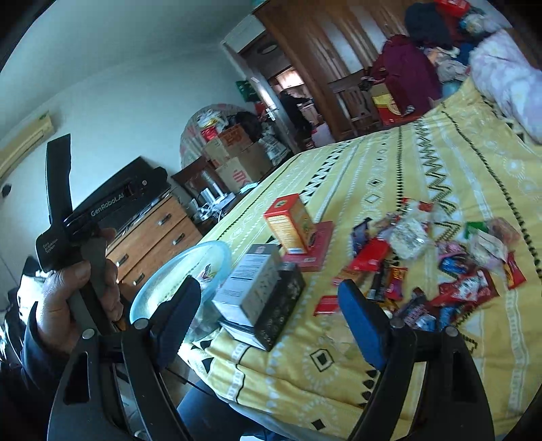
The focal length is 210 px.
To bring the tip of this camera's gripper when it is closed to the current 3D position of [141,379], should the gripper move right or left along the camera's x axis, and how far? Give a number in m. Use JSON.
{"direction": "left", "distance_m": 0.043}

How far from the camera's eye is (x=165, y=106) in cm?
178.1

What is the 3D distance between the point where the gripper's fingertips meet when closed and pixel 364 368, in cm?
24.3

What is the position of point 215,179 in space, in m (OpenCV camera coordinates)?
(-0.558, -0.474, 2.035)

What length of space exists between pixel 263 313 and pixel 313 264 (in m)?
0.19

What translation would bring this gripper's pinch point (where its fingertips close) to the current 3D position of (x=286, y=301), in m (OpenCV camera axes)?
(0.031, 0.115, 0.273)

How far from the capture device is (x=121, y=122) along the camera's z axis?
4.775ft

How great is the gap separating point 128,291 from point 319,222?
52.01 inches

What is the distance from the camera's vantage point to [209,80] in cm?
217.3

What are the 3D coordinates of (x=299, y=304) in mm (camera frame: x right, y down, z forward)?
(64, 169, 423)

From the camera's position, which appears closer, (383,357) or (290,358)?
(383,357)

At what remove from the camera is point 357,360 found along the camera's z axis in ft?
0.82

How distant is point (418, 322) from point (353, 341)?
0.371 ft

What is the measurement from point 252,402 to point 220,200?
5.546ft

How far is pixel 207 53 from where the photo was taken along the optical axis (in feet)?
7.05

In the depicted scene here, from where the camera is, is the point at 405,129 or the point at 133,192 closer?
the point at 133,192

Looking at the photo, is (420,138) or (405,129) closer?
(420,138)

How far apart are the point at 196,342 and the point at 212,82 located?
2.86 metres

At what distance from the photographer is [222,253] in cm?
59.3

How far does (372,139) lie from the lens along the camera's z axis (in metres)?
0.98

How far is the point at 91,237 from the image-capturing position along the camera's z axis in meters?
0.14

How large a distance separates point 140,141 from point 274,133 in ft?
4.95

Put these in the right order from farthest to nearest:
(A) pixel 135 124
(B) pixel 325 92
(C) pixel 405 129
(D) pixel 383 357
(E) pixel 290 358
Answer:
(B) pixel 325 92 > (A) pixel 135 124 > (C) pixel 405 129 > (E) pixel 290 358 > (D) pixel 383 357

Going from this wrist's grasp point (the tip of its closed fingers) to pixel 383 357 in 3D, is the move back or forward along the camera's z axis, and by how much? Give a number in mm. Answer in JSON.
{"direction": "back", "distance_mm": 69}

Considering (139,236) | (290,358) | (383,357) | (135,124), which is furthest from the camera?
(135,124)

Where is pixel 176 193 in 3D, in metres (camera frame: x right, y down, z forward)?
(-0.862, -0.305, 1.770)

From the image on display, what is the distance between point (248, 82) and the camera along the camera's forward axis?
2428 millimetres
